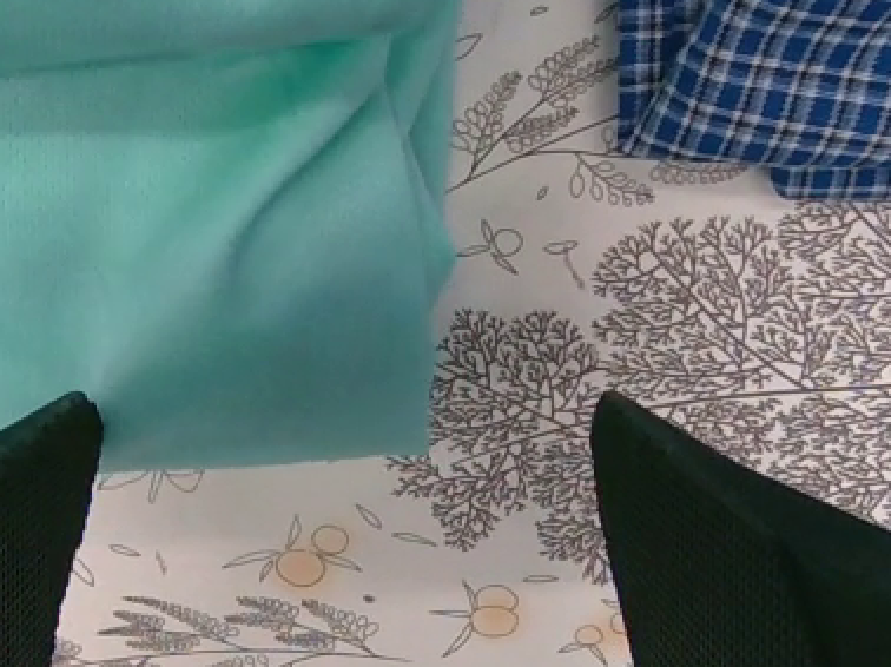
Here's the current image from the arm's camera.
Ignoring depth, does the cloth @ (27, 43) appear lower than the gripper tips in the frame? nope
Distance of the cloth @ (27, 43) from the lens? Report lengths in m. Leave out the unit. 0.122
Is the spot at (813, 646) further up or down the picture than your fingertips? down
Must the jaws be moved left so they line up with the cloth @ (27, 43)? yep
